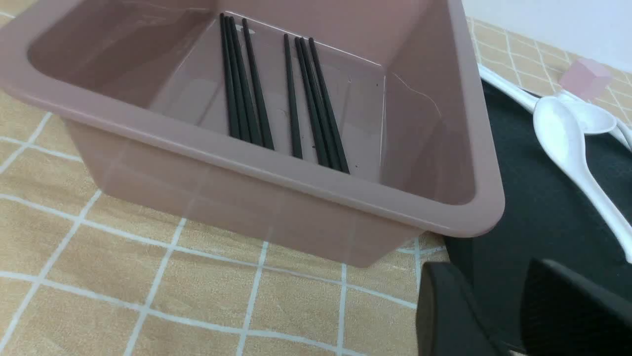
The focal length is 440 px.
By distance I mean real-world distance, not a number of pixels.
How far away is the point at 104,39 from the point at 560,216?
36.8 centimetres

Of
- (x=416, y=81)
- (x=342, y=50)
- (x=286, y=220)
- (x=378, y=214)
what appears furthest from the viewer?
(x=342, y=50)

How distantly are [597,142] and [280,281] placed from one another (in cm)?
38.9

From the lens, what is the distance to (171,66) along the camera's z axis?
1.241 feet

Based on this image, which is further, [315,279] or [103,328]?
[315,279]

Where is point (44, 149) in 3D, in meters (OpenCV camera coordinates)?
(-0.172, -0.021, 0.282)

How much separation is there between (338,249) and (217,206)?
0.250 ft

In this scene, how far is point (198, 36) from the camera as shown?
42.5 cm

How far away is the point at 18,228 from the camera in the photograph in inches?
9.51

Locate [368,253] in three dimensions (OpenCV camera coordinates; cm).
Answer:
(3.0, 4.2, 26.6)

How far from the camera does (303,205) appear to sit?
22.9 cm

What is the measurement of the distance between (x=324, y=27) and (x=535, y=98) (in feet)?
0.772

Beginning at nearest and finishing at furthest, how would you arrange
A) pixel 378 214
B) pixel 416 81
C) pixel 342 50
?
pixel 378 214 → pixel 416 81 → pixel 342 50

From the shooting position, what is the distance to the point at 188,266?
25.6 cm

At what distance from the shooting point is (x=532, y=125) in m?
0.475

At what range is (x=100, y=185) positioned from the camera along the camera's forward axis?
26.1 cm

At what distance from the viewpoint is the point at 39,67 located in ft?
0.680

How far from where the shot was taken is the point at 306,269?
0.915 ft

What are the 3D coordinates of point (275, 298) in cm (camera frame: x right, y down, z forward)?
(-2.5, 6.7, 25.9)

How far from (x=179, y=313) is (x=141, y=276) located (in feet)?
0.101

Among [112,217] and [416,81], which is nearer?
[112,217]

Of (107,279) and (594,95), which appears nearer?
(107,279)

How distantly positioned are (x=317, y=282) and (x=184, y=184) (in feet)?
0.329
